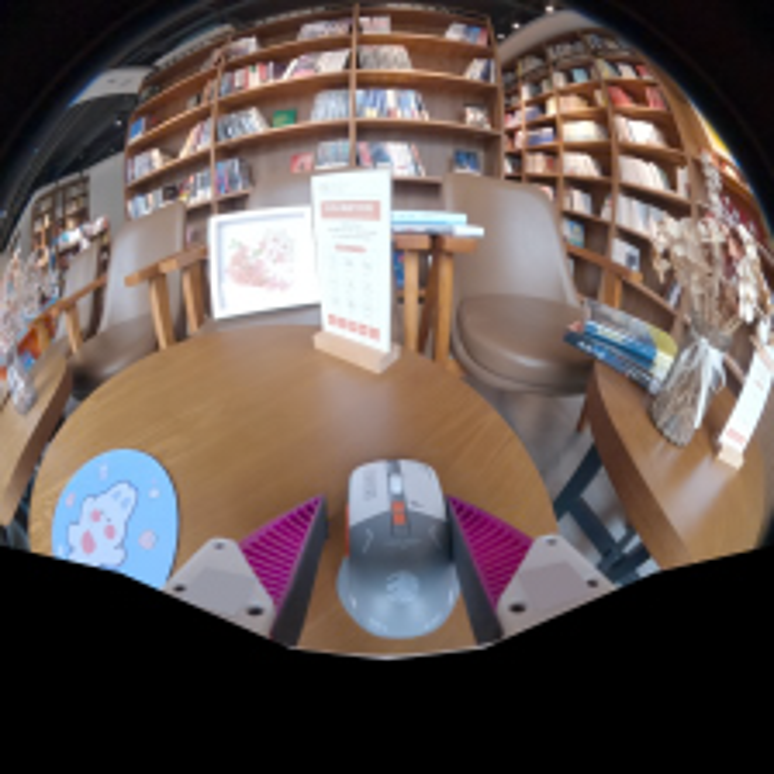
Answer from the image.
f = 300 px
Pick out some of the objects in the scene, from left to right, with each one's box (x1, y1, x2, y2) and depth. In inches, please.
- white framed picture: [207, 207, 321, 318]; 27.5 in
- stacked book: [214, 159, 252, 197]; 52.3 in
- white menu sign: [311, 169, 390, 352]; 10.5 in
- stacked book: [356, 142, 425, 176]; 52.6 in
- stacked book: [390, 211, 484, 238]; 23.1 in
- brown leather chair: [442, 173, 591, 394]; 33.9 in
- stacked book: [563, 301, 677, 394]; 13.6 in

